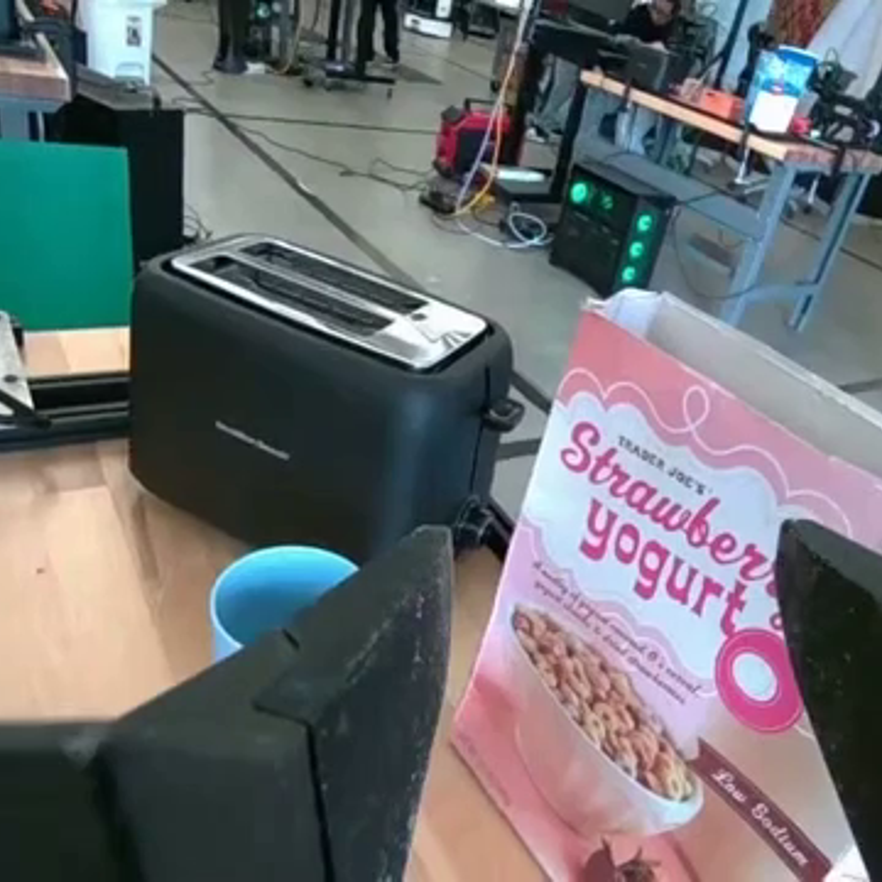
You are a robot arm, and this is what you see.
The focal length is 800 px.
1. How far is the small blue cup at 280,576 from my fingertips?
about 341 millimetres
